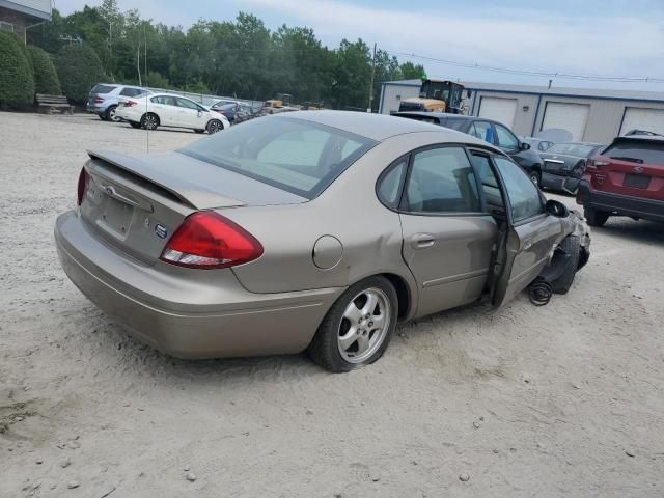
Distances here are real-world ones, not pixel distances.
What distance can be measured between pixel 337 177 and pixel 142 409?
5.34 feet

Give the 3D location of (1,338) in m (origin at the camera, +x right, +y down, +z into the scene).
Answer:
(-2.00, 0.54, 3.37)

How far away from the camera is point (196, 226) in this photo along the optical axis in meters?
2.65

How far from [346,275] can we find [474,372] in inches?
50.7

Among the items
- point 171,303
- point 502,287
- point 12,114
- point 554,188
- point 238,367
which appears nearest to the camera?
point 171,303

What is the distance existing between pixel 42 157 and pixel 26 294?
24.2ft

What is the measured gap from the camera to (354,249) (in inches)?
120

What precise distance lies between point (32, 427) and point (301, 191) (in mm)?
1771

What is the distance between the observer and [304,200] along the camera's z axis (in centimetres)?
302

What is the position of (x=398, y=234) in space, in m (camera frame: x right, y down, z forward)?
(0.40, -0.08, 3.34)

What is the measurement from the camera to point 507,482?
266 cm

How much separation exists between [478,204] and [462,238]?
16.3 inches

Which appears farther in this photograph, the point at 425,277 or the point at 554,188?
the point at 554,188

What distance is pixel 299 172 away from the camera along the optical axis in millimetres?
3359

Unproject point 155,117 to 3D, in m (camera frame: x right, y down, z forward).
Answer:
(-6.59, -4.89, 20.77)

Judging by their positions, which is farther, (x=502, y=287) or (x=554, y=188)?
(x=554, y=188)

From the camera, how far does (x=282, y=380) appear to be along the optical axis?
10.8 feet

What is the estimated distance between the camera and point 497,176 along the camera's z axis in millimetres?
4207

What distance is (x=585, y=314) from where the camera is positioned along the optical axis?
5.06m

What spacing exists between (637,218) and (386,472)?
7421 mm

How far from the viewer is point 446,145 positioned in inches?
153

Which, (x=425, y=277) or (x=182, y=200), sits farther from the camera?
(x=425, y=277)

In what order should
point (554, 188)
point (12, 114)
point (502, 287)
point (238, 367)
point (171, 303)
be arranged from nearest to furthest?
point (171, 303)
point (238, 367)
point (502, 287)
point (554, 188)
point (12, 114)
